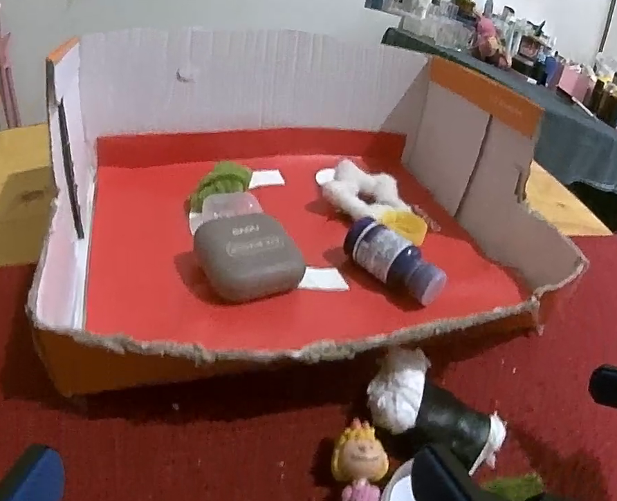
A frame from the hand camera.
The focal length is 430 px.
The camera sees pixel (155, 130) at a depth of 0.292 m.
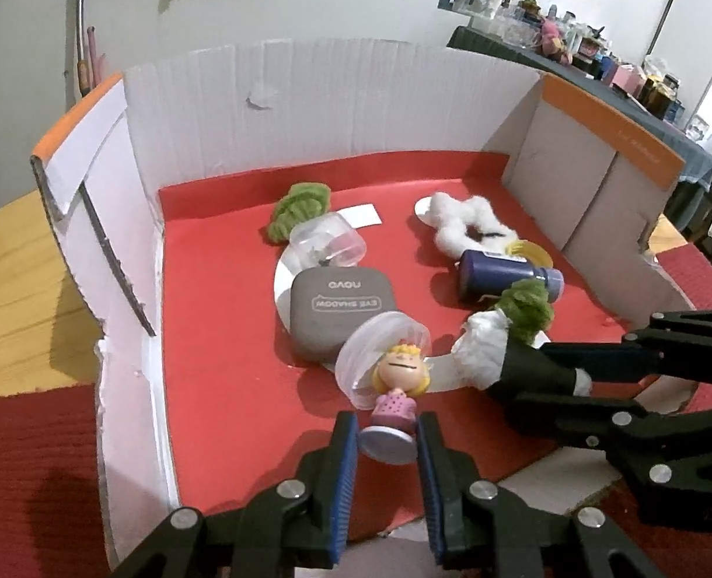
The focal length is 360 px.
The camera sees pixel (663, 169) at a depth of 0.139 m.
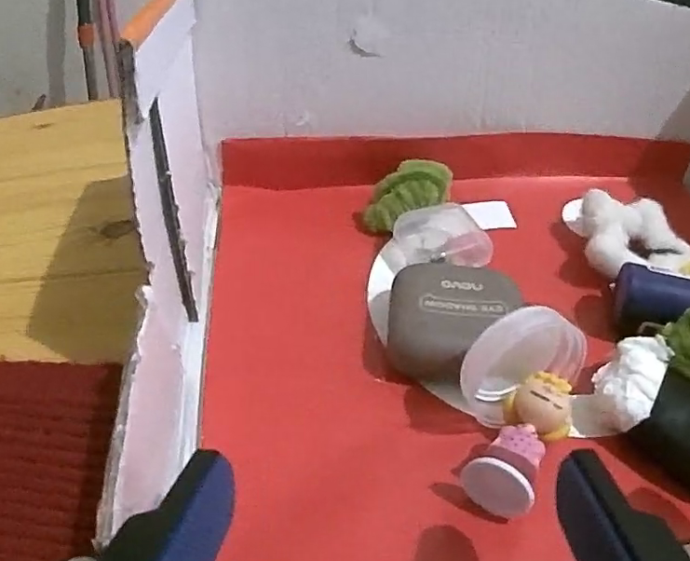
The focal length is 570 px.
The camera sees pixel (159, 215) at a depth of 0.178 m.
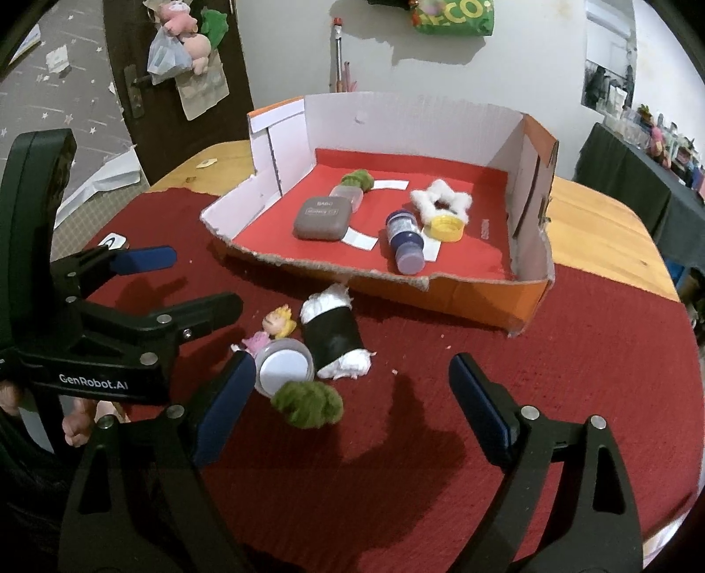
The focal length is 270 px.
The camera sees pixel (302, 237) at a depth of 0.241 m.
